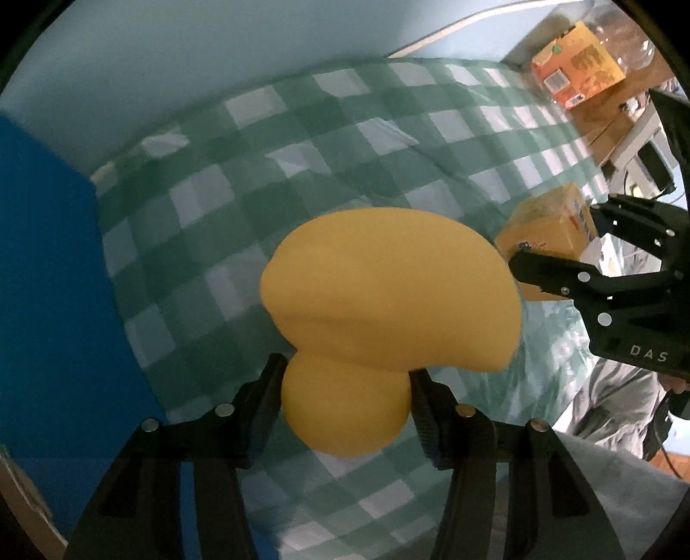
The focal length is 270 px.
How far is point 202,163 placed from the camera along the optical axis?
127 millimetres

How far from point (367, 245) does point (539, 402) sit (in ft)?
0.74

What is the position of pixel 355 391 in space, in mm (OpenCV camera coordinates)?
(4, 35, 89)

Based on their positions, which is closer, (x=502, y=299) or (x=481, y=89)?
(x=502, y=299)

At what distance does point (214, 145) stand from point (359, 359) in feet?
0.47

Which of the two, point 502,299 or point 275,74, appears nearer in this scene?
point 502,299

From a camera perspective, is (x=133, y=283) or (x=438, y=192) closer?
(x=133, y=283)

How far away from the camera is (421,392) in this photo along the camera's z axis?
8.9cm

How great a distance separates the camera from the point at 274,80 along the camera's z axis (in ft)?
0.45

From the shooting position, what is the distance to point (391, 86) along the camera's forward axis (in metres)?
0.15

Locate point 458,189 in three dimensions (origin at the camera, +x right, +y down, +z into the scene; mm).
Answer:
(78, -70, 161)

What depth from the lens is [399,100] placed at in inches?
6.12

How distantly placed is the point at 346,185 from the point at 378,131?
49 mm

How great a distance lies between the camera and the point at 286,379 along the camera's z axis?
0.317 ft

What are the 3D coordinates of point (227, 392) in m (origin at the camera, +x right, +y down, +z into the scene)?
(-0.063, 0.055, 0.127)

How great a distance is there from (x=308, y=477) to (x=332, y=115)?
229mm

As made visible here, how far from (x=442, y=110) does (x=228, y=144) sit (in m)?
0.16

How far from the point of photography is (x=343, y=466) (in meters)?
0.14

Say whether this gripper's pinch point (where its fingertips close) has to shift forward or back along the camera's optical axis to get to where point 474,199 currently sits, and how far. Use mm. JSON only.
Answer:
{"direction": "forward", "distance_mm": 33}

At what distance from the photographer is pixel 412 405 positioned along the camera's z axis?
9.8cm

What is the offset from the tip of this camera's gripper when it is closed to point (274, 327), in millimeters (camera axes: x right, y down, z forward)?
(-36, -16, 3)

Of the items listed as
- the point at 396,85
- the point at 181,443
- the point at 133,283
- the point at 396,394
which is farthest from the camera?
the point at 396,85

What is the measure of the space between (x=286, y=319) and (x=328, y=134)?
0.397ft

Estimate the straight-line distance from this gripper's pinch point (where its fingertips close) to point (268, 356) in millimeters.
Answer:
39

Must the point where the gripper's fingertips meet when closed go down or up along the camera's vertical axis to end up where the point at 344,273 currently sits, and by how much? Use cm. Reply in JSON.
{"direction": "up", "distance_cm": 4.0}

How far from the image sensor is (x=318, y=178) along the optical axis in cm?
14.1

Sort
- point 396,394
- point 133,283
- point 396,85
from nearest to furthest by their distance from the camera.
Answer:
1. point 396,394
2. point 133,283
3. point 396,85
